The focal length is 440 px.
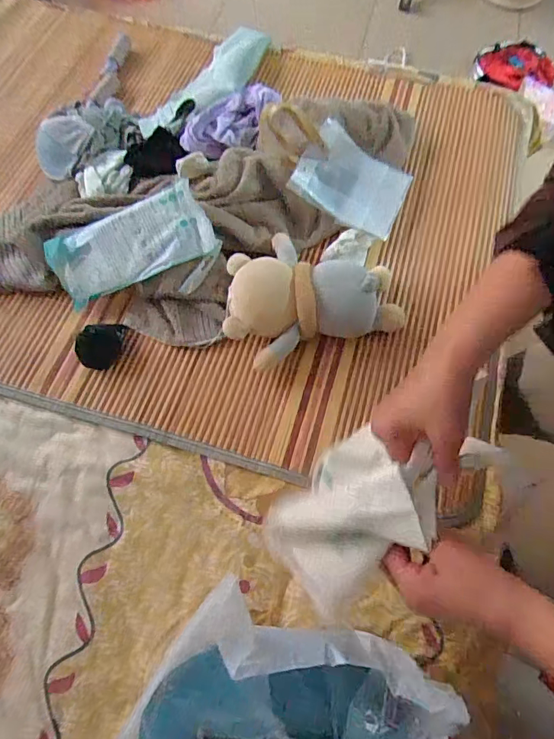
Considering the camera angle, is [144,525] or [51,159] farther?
[51,159]

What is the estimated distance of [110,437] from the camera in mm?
634

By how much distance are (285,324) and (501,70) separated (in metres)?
1.80

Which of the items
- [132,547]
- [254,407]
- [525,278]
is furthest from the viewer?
[254,407]

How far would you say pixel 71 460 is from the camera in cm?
62.6

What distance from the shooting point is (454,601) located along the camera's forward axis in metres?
0.33

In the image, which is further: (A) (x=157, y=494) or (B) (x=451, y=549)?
(A) (x=157, y=494)

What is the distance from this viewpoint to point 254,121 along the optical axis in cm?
84.1

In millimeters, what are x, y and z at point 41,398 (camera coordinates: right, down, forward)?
(-353, 43, 653)

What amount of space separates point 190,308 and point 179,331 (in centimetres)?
4.2

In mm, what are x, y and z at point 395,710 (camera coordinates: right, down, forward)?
(117, 336, 430)

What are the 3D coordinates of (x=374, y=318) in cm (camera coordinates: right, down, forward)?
(15.4, -8.0, 68.8)

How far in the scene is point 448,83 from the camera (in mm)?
969

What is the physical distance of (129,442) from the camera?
63.3 cm

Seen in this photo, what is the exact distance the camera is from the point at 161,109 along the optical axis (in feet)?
2.86

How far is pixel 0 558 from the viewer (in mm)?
583

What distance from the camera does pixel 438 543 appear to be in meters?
0.35

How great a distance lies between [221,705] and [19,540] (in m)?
0.35

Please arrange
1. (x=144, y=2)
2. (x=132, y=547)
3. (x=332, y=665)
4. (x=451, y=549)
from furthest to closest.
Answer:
(x=144, y=2)
(x=132, y=547)
(x=332, y=665)
(x=451, y=549)

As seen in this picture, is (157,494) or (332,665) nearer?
(332,665)

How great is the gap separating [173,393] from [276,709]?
41.4cm

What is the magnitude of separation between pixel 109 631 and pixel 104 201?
635 millimetres

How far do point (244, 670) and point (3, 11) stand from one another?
126.4cm
